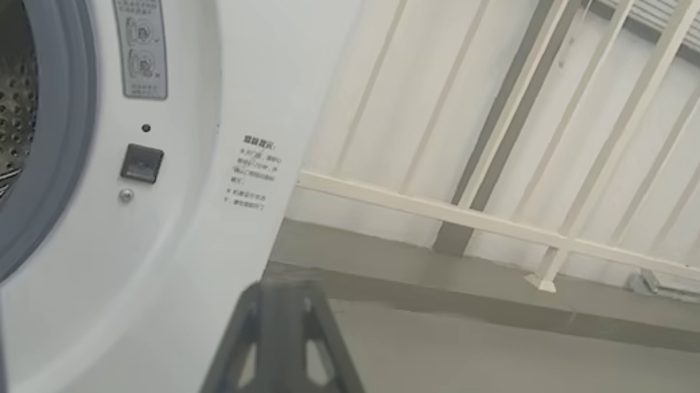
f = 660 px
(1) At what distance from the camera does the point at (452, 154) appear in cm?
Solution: 172.3 cm.
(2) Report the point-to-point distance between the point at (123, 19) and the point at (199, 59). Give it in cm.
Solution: 4.7 cm.
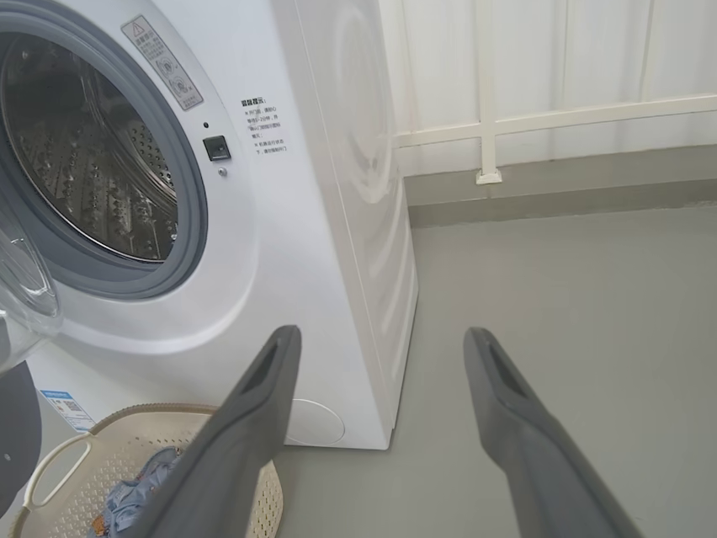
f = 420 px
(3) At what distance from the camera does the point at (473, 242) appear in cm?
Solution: 111.1 cm.
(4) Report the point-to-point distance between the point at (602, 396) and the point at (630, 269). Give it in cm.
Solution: 38.3 cm.
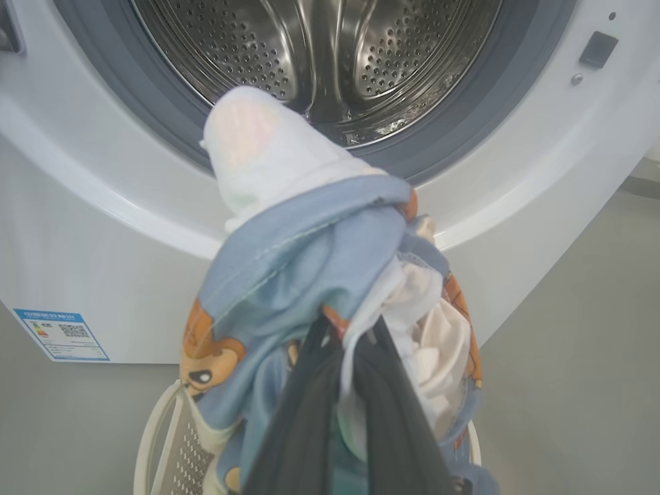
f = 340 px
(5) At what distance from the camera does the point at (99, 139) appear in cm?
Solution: 26.8 cm.
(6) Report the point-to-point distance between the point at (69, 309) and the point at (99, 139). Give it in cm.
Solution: 20.4 cm.
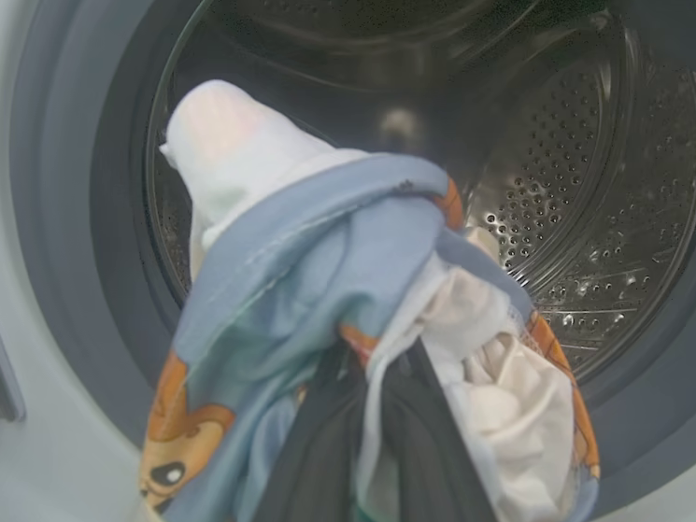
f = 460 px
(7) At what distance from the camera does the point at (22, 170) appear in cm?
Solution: 16.6 cm.
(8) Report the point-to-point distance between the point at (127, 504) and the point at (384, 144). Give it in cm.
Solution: 39.5 cm.
